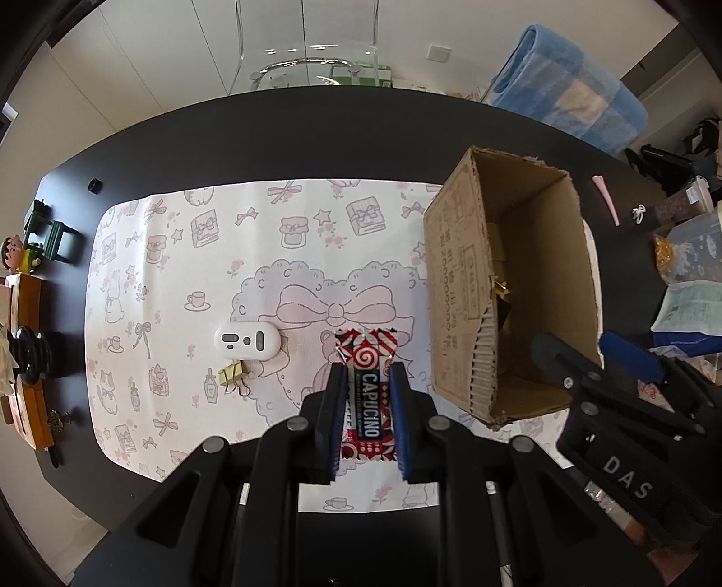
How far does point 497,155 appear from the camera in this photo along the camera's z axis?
0.17 m

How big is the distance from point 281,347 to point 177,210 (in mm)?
222

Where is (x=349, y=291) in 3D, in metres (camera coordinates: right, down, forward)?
(-0.018, -0.008, 0.287)

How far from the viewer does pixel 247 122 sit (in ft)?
0.99

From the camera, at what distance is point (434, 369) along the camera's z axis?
0.27 m

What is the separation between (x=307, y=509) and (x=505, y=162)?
40.4 cm

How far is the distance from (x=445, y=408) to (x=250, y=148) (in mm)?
390

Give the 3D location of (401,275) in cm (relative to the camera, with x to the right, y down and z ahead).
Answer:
(3.7, -2.4, 29.4)

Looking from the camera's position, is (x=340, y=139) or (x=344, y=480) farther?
(x=340, y=139)

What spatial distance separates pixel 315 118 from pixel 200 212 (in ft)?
0.63

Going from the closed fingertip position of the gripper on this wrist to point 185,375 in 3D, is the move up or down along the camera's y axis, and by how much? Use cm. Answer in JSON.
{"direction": "down", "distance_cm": 5.2}

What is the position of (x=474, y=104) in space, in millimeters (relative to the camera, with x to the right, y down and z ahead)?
(169, -307, 336)

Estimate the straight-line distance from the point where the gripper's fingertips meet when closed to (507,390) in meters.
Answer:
0.16

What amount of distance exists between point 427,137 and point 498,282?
0.686 ft

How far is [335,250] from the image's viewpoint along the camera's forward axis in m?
0.29

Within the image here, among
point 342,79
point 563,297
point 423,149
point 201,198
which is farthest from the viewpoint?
point 342,79

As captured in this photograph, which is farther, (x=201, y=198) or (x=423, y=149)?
(x=423, y=149)

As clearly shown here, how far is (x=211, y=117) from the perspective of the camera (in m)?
0.30

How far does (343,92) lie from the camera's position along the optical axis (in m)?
0.32

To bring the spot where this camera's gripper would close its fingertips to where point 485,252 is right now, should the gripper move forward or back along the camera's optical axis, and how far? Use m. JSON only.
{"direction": "forward", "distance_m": 0.034}

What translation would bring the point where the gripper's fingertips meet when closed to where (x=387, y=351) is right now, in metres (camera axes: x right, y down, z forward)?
(0.010, -0.011, -0.005)

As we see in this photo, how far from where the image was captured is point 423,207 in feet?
1.00

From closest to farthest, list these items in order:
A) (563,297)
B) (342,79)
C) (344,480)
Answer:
(563,297)
(344,480)
(342,79)

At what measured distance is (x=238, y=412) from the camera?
262 millimetres

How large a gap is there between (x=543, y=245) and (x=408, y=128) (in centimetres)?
22.8

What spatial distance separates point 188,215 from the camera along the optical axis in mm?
280

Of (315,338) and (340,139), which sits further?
(340,139)
